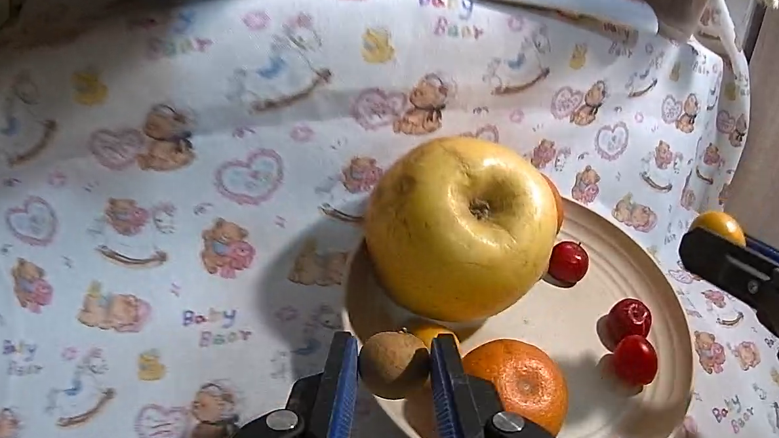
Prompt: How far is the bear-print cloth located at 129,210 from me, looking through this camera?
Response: 17.7cm

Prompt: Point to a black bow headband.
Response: I don't see the black bow headband anywhere in the frame.

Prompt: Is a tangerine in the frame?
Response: Yes

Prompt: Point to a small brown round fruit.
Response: 393,365

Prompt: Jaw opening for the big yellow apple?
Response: 8.3cm

